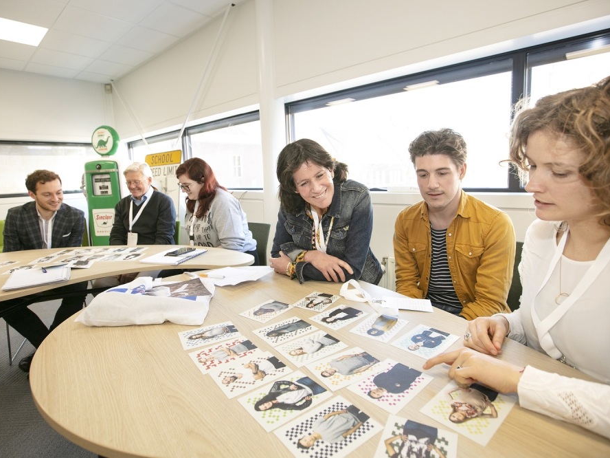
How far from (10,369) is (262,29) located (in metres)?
3.56

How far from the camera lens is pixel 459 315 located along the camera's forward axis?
147 centimetres

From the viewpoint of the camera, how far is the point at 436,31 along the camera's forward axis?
2.33 metres

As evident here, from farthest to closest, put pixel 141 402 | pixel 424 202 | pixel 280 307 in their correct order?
pixel 424 202, pixel 280 307, pixel 141 402

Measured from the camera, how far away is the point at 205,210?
2739 millimetres

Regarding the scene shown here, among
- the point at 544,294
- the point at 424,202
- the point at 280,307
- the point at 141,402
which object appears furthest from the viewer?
the point at 424,202

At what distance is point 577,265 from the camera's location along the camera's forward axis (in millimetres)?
850

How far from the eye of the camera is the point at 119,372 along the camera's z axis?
0.87 m

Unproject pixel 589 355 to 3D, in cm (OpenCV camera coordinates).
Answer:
(68, 30, 80)

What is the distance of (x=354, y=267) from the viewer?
155cm

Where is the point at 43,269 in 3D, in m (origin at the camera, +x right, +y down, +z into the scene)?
(-1.53, 0.24, 1.95)

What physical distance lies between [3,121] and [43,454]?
5.52 m

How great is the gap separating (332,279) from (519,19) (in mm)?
1941

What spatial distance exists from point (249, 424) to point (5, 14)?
4968 millimetres

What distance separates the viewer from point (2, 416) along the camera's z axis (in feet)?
6.11

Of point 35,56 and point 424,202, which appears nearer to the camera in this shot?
point 424,202

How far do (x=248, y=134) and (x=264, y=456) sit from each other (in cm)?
412

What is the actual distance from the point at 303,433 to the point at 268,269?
1091 mm

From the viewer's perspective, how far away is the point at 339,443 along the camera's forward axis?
61cm

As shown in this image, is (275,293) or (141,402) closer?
(141,402)

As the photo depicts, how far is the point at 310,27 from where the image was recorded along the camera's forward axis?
3.07 meters

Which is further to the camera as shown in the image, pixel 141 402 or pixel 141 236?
pixel 141 236

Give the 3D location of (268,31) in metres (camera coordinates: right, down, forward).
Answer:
(-0.36, -1.98, 3.36)
